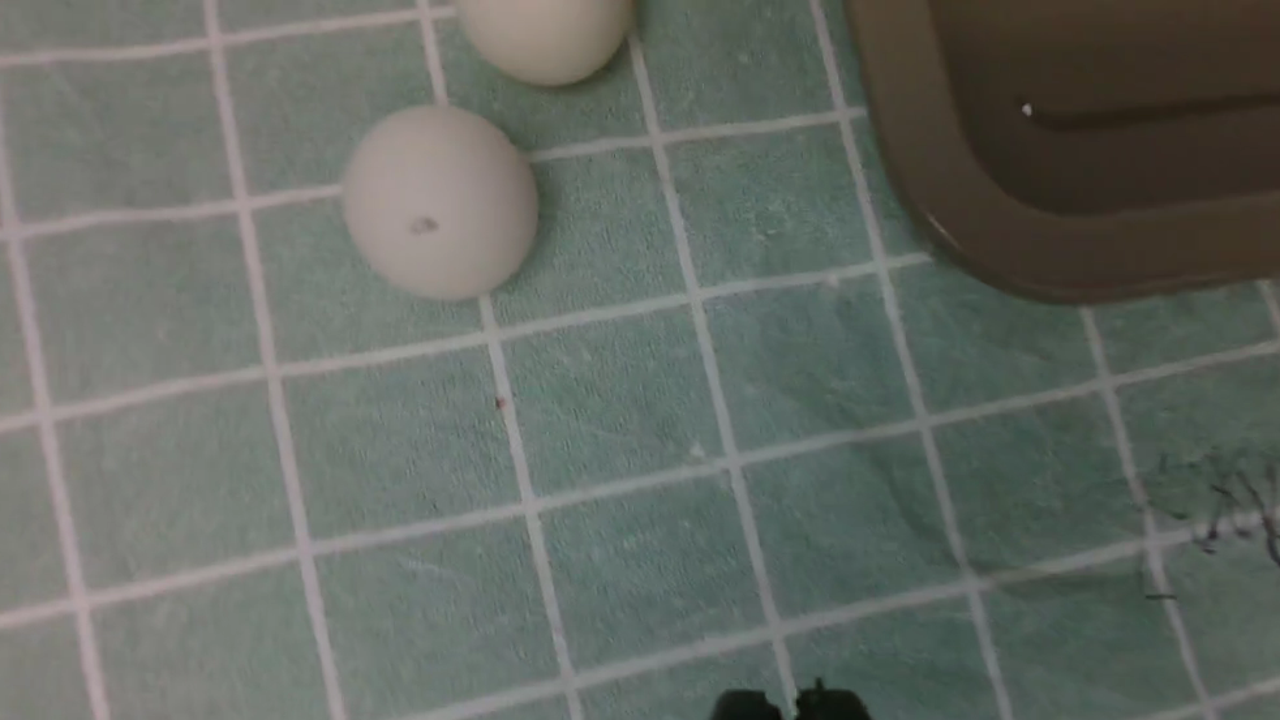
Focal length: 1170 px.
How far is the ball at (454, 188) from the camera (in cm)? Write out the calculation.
Physical span ≈ 3.9 cm
Edge pixels: (374, 269), (506, 137)
Apparent span = √((506 − 374)² + (269 − 137)²) = 187 px
Depth = focal length × physical span ÷ apparent span = 1170 × 3.9 ÷ 187 = 24.4 cm
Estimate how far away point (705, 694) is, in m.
0.262
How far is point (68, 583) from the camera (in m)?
0.247
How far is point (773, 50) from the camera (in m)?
0.293
